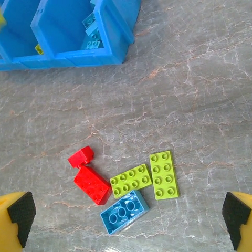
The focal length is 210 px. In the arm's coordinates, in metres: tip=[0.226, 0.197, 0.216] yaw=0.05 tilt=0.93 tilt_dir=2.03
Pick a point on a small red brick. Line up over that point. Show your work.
Small red brick: pixel (81, 156)
Going straight down, the gripper lands at: (204, 203)
Offset right in the image ≈ -0.176 m
Offset up in the image ≈ 0.073 m
Image right, in the arm's axes = (cos(yaw), sin(yaw)) = (cos(0.05), sin(0.05)) = (0.999, 0.050)
Image up, in the arm's axes = (-sin(yaw), cos(yaw)) = (-0.050, 0.999)
Move = offset right * image right + offset up * image up = -0.176 * (0.999, 0.050) + 0.073 * (-0.050, 0.999) = (-0.179, 0.064) m
Goal = tip + move = (0.226, 0.197) + (-0.179, 0.064) = (0.047, 0.261) m
Length of the move = sqrt((-0.179)^2 + 0.064^2) = 0.190 m
Already lined up (within 0.02 m)? 0.190 >= 0.02, so no
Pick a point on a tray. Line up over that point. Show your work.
Tray: pixel (78, 56)
Going straight down, the gripper lands at: (204, 203)
Offset right in the image ≈ -0.178 m
Offset up in the image ≈ 0.255 m
Image right, in the arm's axes = (cos(yaw), sin(yaw)) = (cos(0.05), sin(0.05)) = (0.999, 0.050)
Image up, in the arm's axes = (-sin(yaw), cos(yaw)) = (-0.050, 0.999)
Move = offset right * image right + offset up * image up = -0.178 * (0.999, 0.050) + 0.255 * (-0.050, 0.999) = (-0.191, 0.246) m
Goal = tip + move = (0.226, 0.197) + (-0.191, 0.246) = (0.035, 0.443) m
Length of the move = sqrt((-0.191)^2 + 0.246^2) = 0.311 m
Already lined up (within 0.02 m)? 0.311 >= 0.02, so no
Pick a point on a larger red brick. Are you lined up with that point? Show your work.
Larger red brick: pixel (92, 183)
Going straight down, the gripper lands at: (204, 203)
Offset right in the image ≈ -0.160 m
Offset up in the image ≈ 0.030 m
Image right, in the arm's axes = (cos(yaw), sin(yaw)) = (cos(0.05), sin(0.05)) = (0.999, 0.050)
Image up, in the arm's axes = (-sin(yaw), cos(yaw)) = (-0.050, 0.999)
Move = offset right * image right + offset up * image up = -0.160 * (0.999, 0.050) + 0.030 * (-0.050, 0.999) = (-0.161, 0.022) m
Goal = tip + move = (0.226, 0.197) + (-0.161, 0.022) = (0.065, 0.219) m
Length of the move = sqrt((-0.161)^2 + 0.022^2) = 0.162 m
Lined up (within 0.02 m)? 0.162 >= 0.02, so no
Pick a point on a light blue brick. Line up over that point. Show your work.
Light blue brick: pixel (124, 211)
Going straight down, the gripper lands at: (204, 203)
Offset right in the image ≈ -0.109 m
Offset up in the image ≈ -0.011 m
Image right, in the arm's axes = (cos(yaw), sin(yaw)) = (cos(0.05), sin(0.05)) = (0.999, 0.050)
Image up, in the arm's axes = (-sin(yaw), cos(yaw)) = (-0.050, 0.999)
Move = offset right * image right + offset up * image up = -0.109 * (0.999, 0.050) + (-0.011) * (-0.050, 0.999) = (-0.108, -0.016) m
Goal = tip + move = (0.226, 0.197) + (-0.108, -0.016) = (0.118, 0.181) m
Length of the move = sqrt((-0.108)^2 + (-0.016)^2) = 0.109 m
Already lined up (within 0.02 m)? 0.109 >= 0.02, so no
